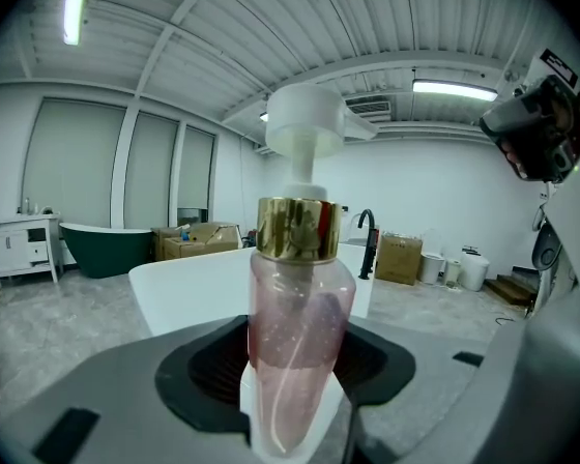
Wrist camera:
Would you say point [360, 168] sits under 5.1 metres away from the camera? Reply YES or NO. YES
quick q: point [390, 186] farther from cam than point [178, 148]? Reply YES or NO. YES
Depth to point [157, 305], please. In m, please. 0.28 metres
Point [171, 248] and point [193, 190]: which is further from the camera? point [193, 190]
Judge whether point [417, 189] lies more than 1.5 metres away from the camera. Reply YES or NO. YES
